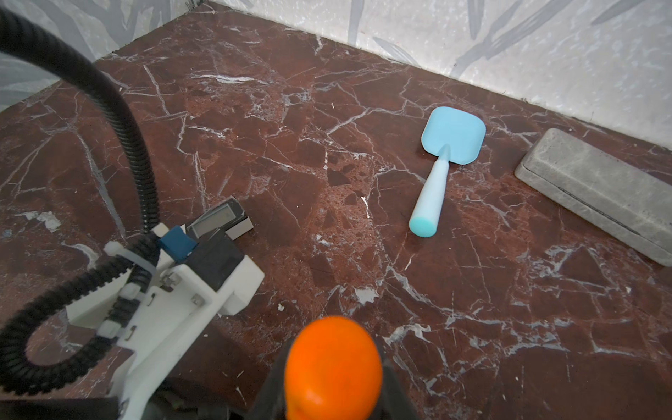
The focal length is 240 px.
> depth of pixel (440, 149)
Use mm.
Roughly 307 mm from the viewpoint.
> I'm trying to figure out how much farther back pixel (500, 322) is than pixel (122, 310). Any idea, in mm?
Roughly 104 mm farther from the camera.
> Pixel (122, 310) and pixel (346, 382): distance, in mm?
~118 mm
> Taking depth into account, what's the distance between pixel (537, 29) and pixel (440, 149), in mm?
The distance is about 232 mm.
